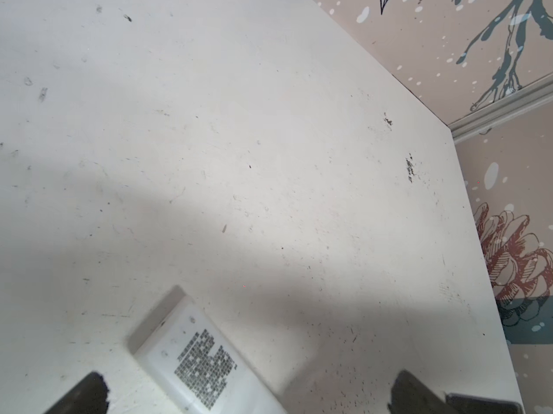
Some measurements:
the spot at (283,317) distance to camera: 26.7 centimetres
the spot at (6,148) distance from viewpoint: 16.3 centimetres
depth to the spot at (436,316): 46.7 centimetres
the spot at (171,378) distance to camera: 17.2 centimetres
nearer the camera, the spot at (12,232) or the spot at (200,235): the spot at (12,232)
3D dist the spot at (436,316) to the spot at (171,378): 42.7 centimetres
